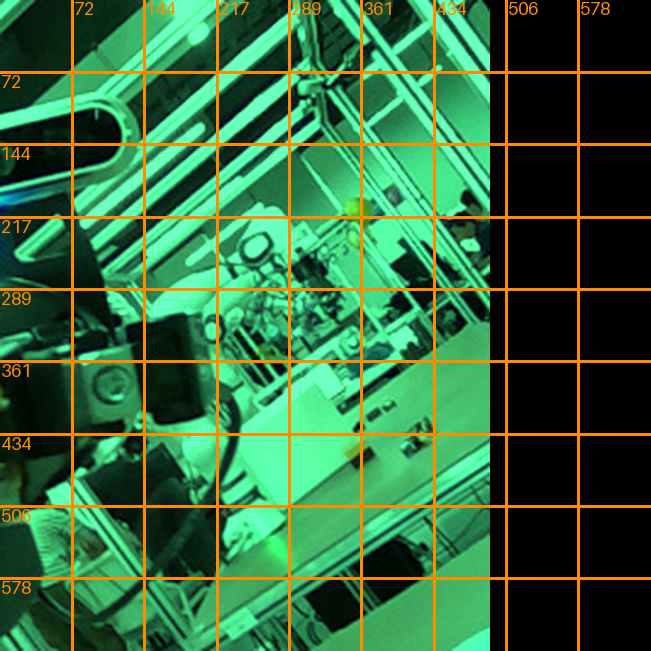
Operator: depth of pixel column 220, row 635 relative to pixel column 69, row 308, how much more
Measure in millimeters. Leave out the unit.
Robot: 1922
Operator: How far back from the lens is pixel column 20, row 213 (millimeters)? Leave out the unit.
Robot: 338
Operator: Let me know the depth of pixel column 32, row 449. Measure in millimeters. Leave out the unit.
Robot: 261
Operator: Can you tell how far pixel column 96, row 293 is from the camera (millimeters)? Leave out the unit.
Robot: 328
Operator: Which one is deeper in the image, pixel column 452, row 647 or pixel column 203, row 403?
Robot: pixel column 452, row 647
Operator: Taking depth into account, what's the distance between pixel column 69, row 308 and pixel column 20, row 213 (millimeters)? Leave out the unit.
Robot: 45
